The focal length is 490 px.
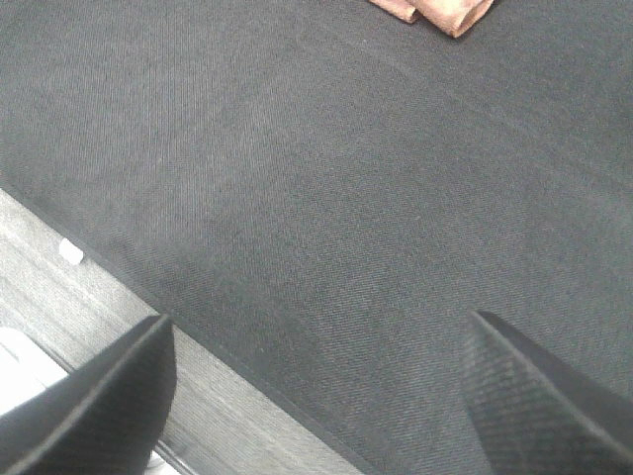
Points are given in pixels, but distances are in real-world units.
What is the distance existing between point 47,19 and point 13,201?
0.156 metres

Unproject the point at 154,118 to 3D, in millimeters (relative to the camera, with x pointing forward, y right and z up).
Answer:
(351, -114, 72)

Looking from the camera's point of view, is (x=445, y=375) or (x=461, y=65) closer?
(x=445, y=375)

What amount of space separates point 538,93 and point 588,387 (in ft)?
1.083

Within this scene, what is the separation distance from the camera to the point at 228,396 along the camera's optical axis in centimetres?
28.1

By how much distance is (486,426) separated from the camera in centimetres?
10.7

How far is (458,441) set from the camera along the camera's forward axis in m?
0.270

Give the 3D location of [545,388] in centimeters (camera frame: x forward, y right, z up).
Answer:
(8.4, 3.8, -2.8)

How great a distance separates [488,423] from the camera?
10.7 centimetres

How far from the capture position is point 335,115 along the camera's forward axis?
35.7cm

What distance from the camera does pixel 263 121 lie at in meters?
0.353

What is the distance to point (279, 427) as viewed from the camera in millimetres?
275

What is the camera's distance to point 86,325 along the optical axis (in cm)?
29.4

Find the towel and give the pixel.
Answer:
(435, 15)

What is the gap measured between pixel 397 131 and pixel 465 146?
0.049 m

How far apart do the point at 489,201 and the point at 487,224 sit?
0.056 feet

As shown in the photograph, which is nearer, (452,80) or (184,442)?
(184,442)

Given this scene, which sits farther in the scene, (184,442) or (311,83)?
(311,83)
